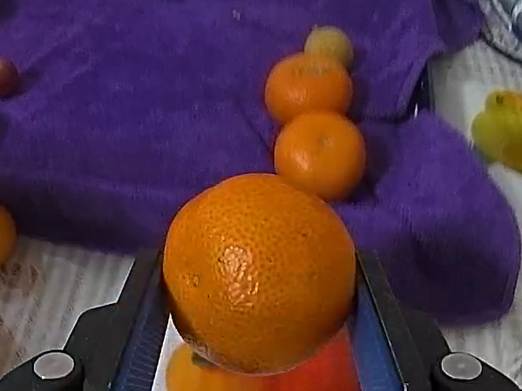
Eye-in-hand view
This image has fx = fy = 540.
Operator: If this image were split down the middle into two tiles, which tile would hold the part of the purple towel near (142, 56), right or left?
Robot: left
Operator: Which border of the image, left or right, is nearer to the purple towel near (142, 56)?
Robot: left
